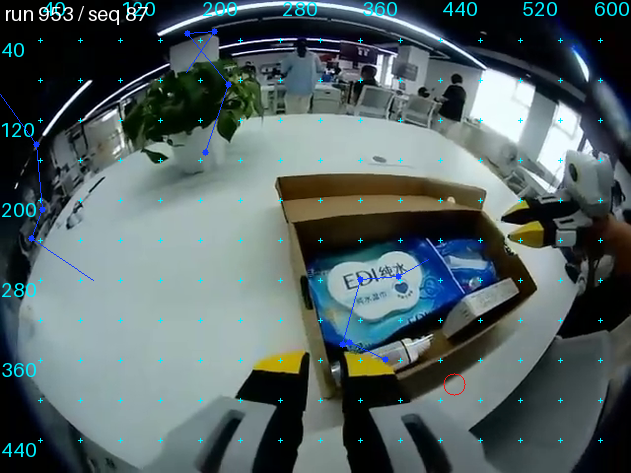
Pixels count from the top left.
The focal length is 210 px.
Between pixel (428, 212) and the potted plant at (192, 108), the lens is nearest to pixel (428, 212).
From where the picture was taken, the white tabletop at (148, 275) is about 23.7 centimetres away.
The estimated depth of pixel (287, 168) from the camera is 44.3 centimetres.
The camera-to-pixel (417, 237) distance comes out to 25.0 centimetres.
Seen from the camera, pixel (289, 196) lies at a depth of 32.5 centimetres.
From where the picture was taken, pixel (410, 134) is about 78.9 centimetres away.
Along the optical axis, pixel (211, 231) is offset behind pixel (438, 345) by 9.4 centimetres.
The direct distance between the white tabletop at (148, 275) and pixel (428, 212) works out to 41.5 centimetres.
